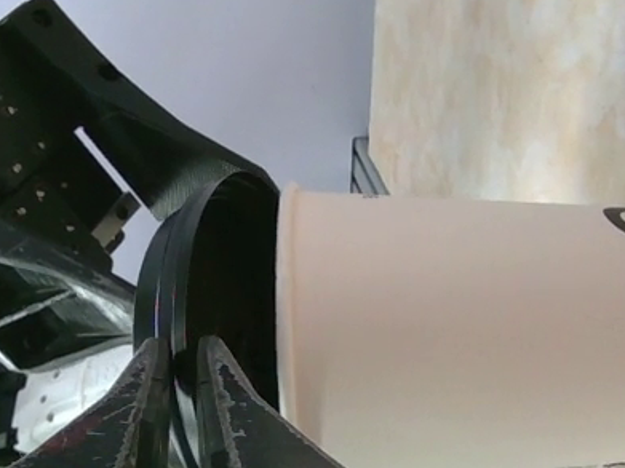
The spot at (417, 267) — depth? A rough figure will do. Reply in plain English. The depth at the spot at (417, 267) is 15 centimeters.
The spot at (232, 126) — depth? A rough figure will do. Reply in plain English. The depth at the spot at (232, 126) is 72 centimeters.
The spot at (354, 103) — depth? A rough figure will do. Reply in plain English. The depth at the spot at (354, 103) is 72 centimeters.
